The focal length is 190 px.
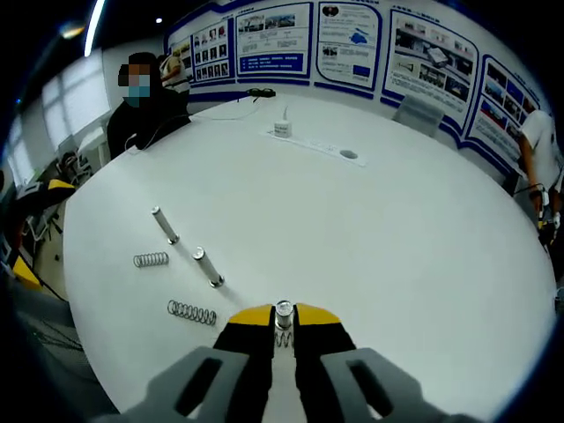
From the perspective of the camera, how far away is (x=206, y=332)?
14.3 centimetres

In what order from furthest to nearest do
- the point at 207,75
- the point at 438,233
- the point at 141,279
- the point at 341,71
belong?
the point at 207,75, the point at 341,71, the point at 438,233, the point at 141,279

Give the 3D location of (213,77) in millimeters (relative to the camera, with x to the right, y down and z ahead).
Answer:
(-1238, -2415, 2345)

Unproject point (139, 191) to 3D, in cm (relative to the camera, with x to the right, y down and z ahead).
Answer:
(-29.8, -5.4, 29.0)

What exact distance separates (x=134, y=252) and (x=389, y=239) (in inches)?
14.20

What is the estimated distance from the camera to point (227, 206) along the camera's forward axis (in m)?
0.261

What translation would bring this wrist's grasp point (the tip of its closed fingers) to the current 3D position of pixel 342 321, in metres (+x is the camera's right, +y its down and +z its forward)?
(0.052, 0.040, 0.030)

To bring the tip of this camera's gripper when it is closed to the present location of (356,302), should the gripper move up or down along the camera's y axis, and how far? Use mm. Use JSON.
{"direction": "down", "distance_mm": 27}

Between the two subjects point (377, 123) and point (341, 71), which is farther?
point (341, 71)

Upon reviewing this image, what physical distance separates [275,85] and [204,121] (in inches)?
79.71

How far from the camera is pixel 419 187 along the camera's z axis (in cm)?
31.7

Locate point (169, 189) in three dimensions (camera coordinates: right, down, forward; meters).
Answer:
(-0.212, -0.051, 0.290)

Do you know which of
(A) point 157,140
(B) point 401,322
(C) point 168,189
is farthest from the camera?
(A) point 157,140

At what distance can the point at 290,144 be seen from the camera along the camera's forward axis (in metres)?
0.404

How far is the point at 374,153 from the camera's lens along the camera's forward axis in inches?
15.78

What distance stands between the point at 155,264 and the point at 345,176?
335mm

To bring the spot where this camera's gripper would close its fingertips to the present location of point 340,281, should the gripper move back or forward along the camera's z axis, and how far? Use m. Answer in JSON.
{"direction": "forward", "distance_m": 0.061}

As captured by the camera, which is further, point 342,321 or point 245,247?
point 245,247

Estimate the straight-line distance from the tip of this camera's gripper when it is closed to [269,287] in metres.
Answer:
0.060

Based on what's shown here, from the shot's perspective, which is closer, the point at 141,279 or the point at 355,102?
the point at 141,279

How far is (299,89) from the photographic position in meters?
1.902

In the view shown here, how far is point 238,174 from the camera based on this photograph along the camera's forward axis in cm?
31.6

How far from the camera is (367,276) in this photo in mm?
189

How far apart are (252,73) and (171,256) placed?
110.10 inches

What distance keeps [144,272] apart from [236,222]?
0.478 feet

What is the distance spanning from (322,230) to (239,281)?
121mm

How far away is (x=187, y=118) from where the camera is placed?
567 mm
